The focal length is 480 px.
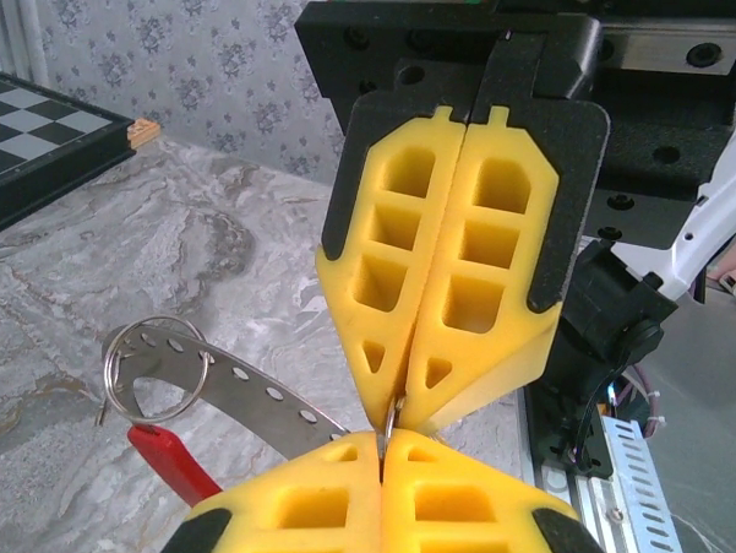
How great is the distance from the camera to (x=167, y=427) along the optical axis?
340 millimetres

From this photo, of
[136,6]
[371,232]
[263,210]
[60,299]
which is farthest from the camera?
[136,6]

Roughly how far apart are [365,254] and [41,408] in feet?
1.087

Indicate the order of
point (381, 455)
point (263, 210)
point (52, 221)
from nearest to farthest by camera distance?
1. point (381, 455)
2. point (52, 221)
3. point (263, 210)

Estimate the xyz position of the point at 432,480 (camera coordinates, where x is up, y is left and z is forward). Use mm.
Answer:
(-30, -10, 71)

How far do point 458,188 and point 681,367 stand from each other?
571 millimetres

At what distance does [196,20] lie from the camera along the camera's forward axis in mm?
638

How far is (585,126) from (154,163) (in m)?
0.596

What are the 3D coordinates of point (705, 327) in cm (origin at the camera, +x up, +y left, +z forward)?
(-6.7, -43.9, 61.3)

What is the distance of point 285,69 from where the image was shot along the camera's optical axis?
0.656 m

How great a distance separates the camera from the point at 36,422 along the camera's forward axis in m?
0.319

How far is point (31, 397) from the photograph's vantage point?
0.330 meters

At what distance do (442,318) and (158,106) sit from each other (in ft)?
2.464

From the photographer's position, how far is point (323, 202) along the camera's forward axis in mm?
619

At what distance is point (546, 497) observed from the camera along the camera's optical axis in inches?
2.60

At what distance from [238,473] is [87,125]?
0.436 m

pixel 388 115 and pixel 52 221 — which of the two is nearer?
pixel 388 115

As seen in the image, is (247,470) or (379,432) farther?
(247,470)

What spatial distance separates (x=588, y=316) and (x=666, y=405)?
0.195 meters

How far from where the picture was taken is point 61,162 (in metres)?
0.489

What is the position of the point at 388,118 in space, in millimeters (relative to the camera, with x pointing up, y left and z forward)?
(34, -4, 103)

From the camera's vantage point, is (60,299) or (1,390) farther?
(60,299)

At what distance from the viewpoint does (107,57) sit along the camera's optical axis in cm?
68.5
